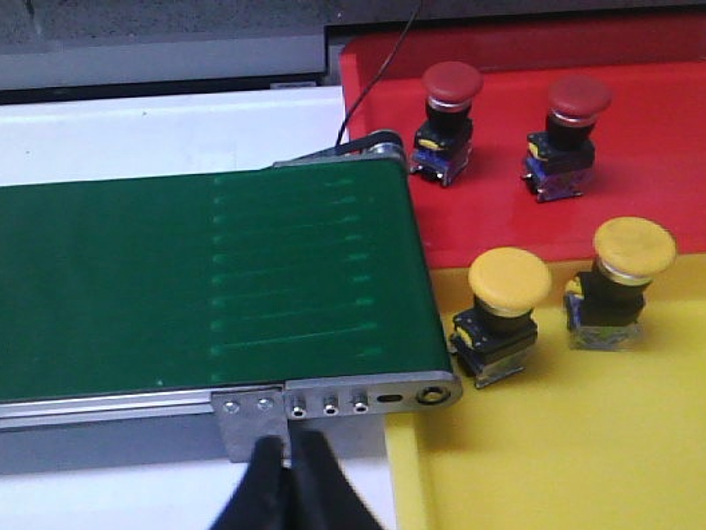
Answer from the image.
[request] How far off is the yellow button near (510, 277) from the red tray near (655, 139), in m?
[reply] 0.258 m
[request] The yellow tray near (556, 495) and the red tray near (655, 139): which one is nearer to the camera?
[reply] the yellow tray
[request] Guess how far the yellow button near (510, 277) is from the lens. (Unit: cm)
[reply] 31.5 cm
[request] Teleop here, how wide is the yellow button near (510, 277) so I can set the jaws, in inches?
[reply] 1.4 in
